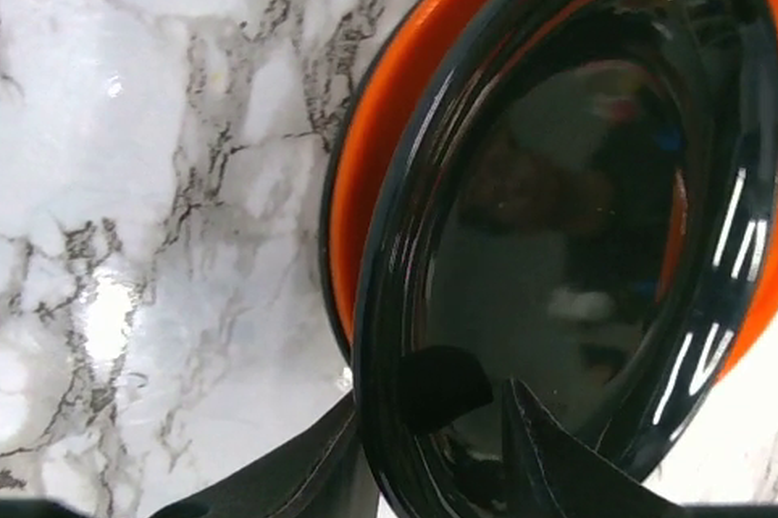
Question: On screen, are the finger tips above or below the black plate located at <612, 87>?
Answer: Below

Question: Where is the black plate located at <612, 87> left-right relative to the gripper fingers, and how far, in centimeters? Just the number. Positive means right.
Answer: +4.2

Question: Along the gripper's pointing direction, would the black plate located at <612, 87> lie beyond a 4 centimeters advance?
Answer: Yes

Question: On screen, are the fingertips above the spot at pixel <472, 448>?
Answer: Yes

